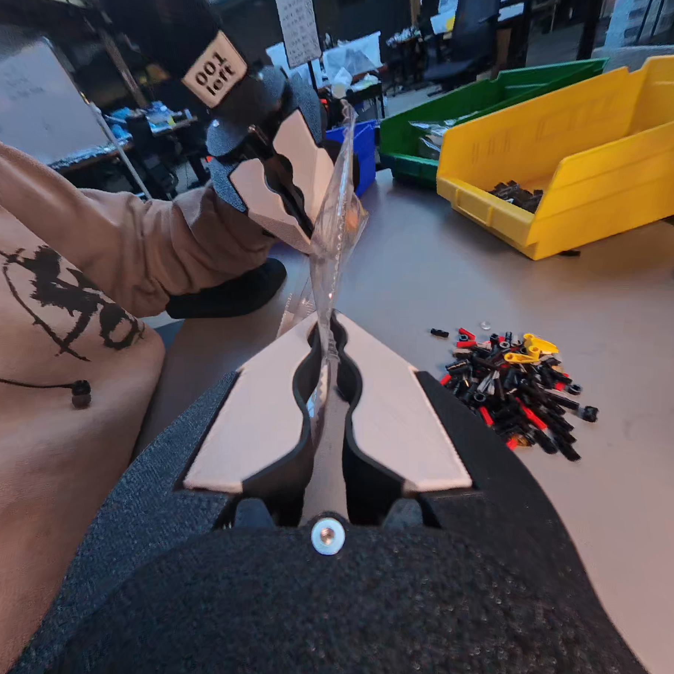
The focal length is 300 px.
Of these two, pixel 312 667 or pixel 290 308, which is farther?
pixel 290 308

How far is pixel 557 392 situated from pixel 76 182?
3.854 metres

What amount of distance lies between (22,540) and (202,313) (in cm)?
28.7

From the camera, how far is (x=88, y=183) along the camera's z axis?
282.9 cm

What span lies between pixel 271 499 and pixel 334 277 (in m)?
0.084

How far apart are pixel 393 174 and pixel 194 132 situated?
4.654 m

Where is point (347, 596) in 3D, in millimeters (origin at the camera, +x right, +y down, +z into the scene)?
(1, 39, 44)

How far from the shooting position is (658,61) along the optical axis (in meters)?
0.391

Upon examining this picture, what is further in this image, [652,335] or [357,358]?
[652,335]

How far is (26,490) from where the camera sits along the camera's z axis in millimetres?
176

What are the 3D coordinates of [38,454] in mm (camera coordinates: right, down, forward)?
(-198, 78, 194)

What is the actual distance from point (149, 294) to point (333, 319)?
380mm

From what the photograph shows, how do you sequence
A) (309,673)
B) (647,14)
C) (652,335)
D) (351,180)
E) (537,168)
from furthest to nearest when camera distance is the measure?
(647,14)
(537,168)
(652,335)
(351,180)
(309,673)

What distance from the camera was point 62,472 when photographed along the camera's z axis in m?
0.197

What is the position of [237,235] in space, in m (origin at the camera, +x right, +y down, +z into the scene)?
(-0.115, -0.118, 0.348)

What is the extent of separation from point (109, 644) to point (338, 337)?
97 mm

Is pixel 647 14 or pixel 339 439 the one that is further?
pixel 647 14

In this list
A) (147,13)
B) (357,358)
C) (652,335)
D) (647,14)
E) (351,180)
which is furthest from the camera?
(647,14)

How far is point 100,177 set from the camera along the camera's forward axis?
9.530 feet

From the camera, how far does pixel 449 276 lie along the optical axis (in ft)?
1.133

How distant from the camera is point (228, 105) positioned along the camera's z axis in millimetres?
219

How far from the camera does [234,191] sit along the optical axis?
0.665ft

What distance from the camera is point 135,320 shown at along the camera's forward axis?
339 millimetres
